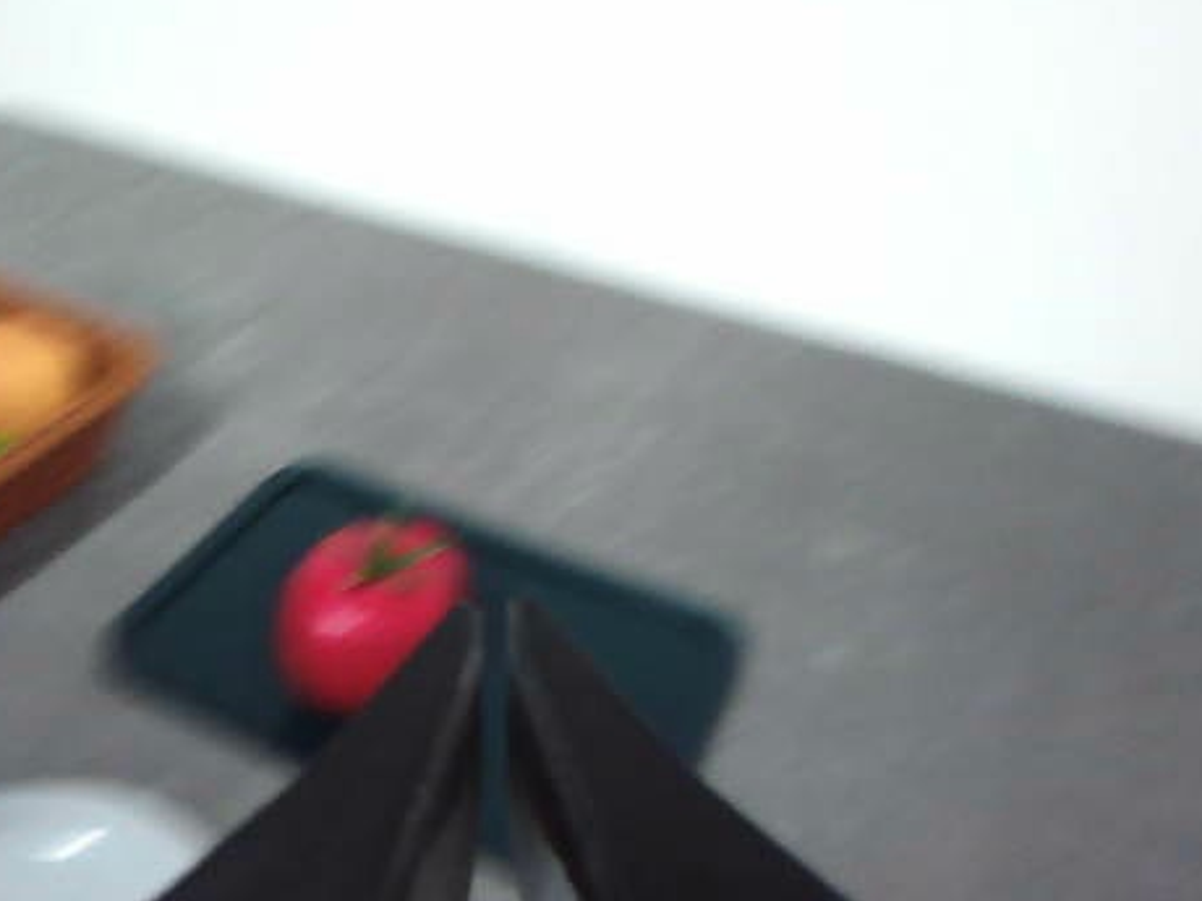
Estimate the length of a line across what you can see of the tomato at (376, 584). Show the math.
Physical size: about 9.1 cm
Edges: (288, 680), (433, 523)
Size in pixels = sqrt((433 - 288)^2 + (680 - 523)^2) = 214 px
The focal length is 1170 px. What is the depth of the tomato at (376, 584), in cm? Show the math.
Distance from the camera = focal length * physical size / size in pixels = 1170 * 9.1 / 214 = 49.8 cm
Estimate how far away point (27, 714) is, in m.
0.517
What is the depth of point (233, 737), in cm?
50.9
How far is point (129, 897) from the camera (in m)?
0.444
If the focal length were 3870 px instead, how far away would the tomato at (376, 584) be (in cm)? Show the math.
Distance from the camera = focal length * physical size / size in pixels = 3870 * 9.1 / 214 = 164.6 cm
